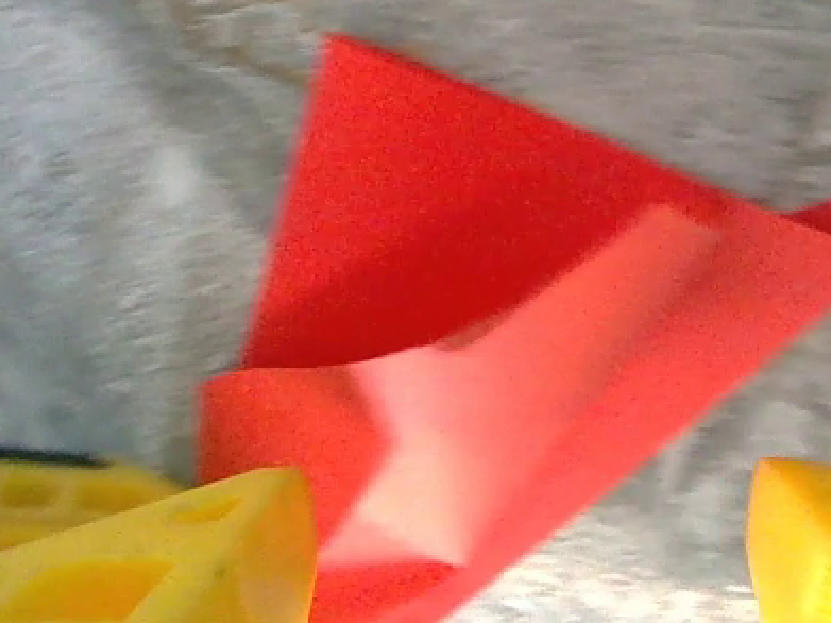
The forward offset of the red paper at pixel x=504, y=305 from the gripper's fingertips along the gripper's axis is 3.6 centimeters.
